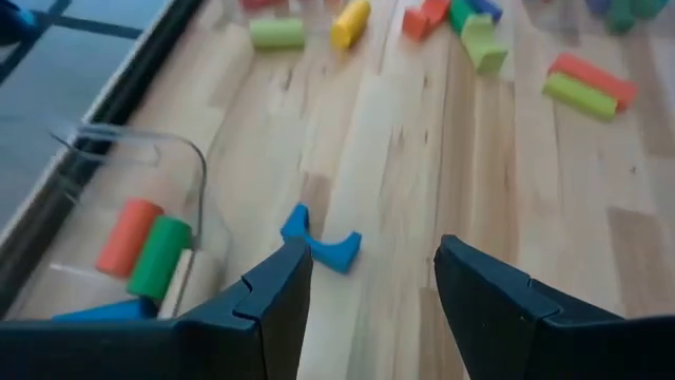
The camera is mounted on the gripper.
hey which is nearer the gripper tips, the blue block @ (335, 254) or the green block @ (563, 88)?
The blue block
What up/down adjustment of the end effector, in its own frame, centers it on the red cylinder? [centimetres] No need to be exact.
Down by 8 centimeters
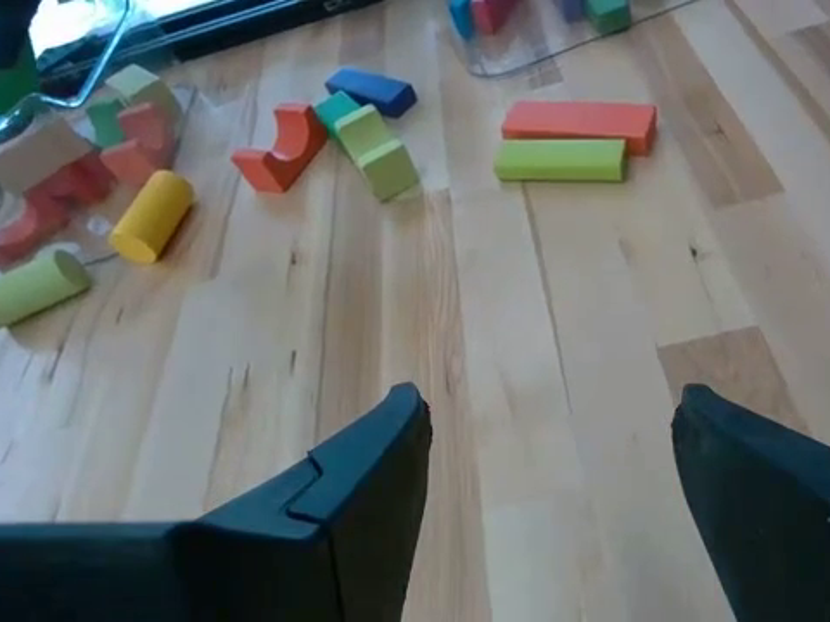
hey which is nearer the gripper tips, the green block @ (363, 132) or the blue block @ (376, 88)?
The green block
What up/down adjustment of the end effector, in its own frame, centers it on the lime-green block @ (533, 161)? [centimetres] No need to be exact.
Up by 3 centimeters
